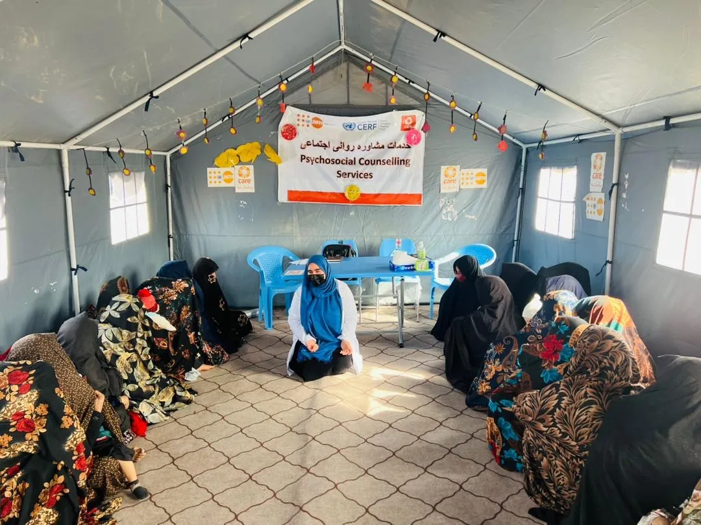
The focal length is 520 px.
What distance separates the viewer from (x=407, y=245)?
5547mm

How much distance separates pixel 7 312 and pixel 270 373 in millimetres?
1826

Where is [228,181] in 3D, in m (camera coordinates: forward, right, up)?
(5.42, -1.28, 0.85)

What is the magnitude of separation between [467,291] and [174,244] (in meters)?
3.16

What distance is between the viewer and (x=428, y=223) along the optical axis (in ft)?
18.3

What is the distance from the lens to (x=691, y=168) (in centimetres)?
302

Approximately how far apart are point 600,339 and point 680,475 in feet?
1.90

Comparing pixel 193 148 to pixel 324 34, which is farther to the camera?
pixel 193 148

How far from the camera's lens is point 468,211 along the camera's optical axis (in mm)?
5605

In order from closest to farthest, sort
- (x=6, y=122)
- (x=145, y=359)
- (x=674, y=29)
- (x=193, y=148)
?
(x=674, y=29)
(x=6, y=122)
(x=145, y=359)
(x=193, y=148)

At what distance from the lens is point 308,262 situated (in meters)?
3.89

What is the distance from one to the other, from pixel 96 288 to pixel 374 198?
282 centimetres

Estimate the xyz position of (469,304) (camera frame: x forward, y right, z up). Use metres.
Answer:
(4.27, 0.98, -0.35)

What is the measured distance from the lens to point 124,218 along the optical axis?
449 centimetres

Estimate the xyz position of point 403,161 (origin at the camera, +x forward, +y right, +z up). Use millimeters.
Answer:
(5418, 553, 1061)

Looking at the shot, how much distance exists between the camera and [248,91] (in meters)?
4.69

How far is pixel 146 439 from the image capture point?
3061mm

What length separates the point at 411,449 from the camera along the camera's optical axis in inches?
116

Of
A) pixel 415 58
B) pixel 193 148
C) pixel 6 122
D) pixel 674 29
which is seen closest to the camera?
pixel 674 29

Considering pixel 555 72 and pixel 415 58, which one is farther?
pixel 415 58

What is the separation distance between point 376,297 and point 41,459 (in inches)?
128

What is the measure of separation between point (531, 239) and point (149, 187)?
12.7ft
